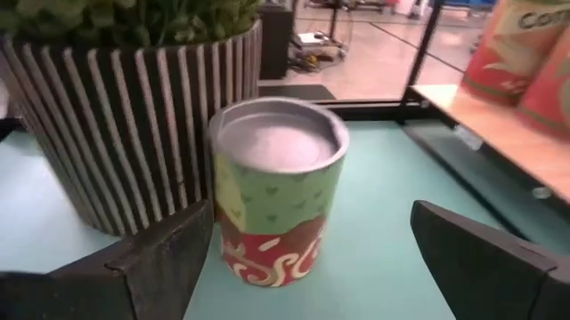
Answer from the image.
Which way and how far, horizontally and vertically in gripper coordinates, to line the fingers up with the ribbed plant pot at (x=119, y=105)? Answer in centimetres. Left by 8.0 centimetres, up by 3.7 centimetres.
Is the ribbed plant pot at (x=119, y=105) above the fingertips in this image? Yes.
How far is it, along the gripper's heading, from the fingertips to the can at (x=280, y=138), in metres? 0.022 metres.
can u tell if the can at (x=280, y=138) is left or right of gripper Left.
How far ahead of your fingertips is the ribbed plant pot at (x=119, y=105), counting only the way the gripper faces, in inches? 0.9 inches.
